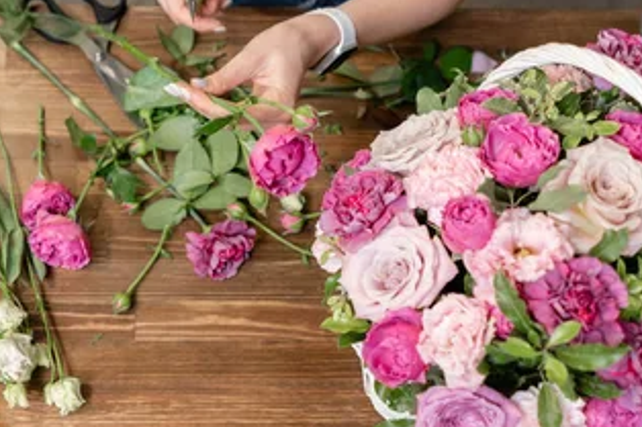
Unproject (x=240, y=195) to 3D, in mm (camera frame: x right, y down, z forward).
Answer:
(-83, -19, 993)

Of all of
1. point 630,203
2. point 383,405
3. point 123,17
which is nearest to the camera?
point 630,203

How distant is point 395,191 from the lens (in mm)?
741

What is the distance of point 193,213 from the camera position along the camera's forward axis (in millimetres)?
1008

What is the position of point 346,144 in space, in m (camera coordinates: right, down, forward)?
(0.03, -0.08, 1.11)

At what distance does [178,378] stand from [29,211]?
23cm

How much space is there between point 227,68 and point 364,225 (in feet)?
1.01

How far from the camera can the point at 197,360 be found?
0.94 meters

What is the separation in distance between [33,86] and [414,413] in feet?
2.05

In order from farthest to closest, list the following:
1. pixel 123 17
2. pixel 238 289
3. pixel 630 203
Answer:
1. pixel 123 17
2. pixel 238 289
3. pixel 630 203

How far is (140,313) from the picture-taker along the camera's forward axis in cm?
96

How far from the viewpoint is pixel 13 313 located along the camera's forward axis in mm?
885

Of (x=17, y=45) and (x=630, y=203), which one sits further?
(x=17, y=45)

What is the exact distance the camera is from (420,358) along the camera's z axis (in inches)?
26.9

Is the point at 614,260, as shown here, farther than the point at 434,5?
No

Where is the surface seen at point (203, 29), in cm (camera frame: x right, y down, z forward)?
(-13, -21, 110)

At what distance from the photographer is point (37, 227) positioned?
938 mm

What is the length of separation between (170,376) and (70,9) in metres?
0.52

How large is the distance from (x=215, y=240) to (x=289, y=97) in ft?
0.53

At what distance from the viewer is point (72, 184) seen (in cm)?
104

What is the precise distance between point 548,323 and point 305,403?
325mm

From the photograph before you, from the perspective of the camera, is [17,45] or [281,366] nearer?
[281,366]

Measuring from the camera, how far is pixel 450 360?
67 cm
